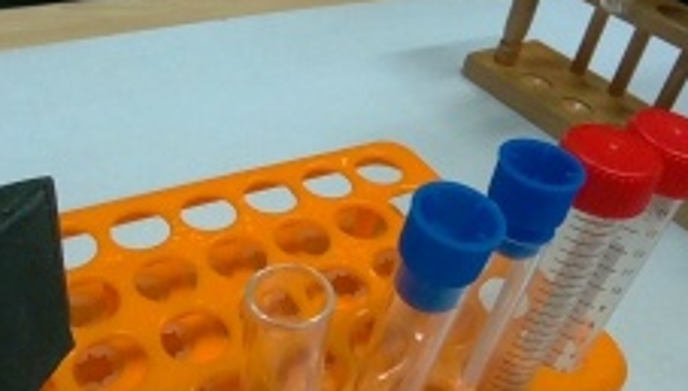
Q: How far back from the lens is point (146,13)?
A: About 47.0 centimeters from the camera.
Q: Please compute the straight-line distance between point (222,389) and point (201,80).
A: I'd say 23.8 centimeters.
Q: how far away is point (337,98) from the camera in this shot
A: 37.7 centimeters or so.
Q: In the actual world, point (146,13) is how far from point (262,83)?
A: roughly 14.8 centimeters
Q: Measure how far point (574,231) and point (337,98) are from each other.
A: Close to 25.1 centimeters.
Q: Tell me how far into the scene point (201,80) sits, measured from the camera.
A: It's roughly 37.0 centimeters from the lens.
